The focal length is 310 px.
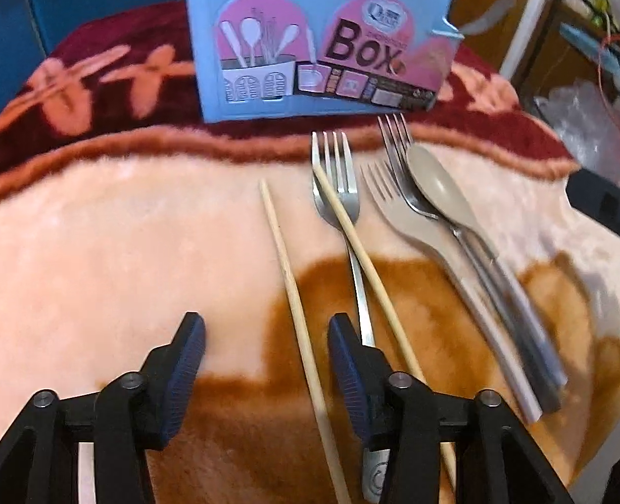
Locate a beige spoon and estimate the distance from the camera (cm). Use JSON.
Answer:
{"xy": [437, 187], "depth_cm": 16.5}

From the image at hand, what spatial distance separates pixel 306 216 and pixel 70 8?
71.7cm

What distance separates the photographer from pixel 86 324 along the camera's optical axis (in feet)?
0.36

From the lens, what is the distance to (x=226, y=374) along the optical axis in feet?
0.37

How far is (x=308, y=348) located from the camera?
4.71 inches

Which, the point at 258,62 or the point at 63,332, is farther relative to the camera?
the point at 258,62

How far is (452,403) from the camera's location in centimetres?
7.6

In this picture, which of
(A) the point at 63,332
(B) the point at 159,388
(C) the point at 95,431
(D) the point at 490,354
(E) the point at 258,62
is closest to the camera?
(C) the point at 95,431

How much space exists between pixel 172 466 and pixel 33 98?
1.032 ft

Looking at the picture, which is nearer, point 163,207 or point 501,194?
point 163,207

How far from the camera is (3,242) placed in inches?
4.55

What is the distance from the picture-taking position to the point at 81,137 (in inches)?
6.56

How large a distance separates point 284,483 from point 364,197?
140 millimetres

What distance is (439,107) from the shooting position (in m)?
0.23

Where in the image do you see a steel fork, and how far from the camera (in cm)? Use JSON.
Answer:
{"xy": [349, 199], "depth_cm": 15.9}

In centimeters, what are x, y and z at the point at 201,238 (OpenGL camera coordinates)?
(-5.0, 0.6, -13.8)

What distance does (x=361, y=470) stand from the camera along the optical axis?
0.10m

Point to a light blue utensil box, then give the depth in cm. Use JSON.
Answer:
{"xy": [312, 41], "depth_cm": 14.7}

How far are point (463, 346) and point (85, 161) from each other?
0.23m

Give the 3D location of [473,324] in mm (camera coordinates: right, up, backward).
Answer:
(82, -36, -136)

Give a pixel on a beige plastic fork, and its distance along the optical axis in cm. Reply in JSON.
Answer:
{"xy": [428, 242], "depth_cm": 15.2}
